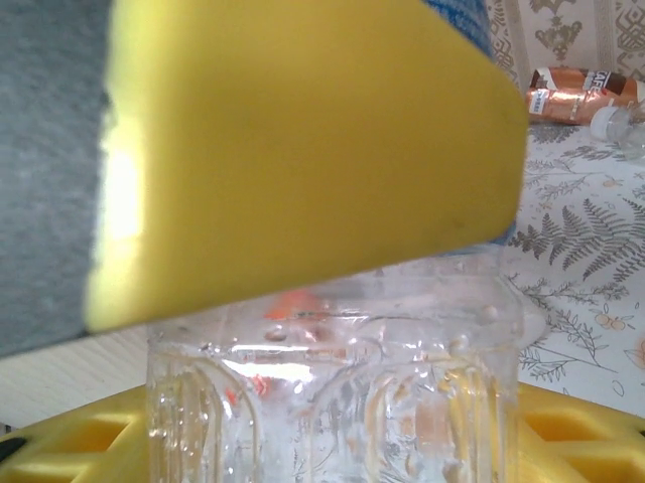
Judging by depth only, is the point at <553, 354> nearer to the viewer than the brown-labelled bottle @ <579, 93>? True or false?
=> True.
Guess how far the point at <609, 321> is from the lens. [centimetres]
=> Approx. 28.9 cm.
What is the distance between the point at <589, 136> and the brown-labelled bottle @ <579, 93>, measured point to point? [centimetres]
=> Approx. 5.1 cm.
From the camera, how far is the point at <598, 380>? [centimetres]
=> Approx. 26.5 cm.
I need the actual distance from the point at <520, 412> to the point at <553, 354>, not the on-screen one. [centimetres]
=> Approx. 26.6 cm.
Quick check: how far is the point at <539, 16> from the point at <609, 321>? [centimetres]
=> Approx. 35.2 cm.
which one closer to camera, the point at <589, 136> or the point at <520, 412>?
=> The point at <520, 412>.
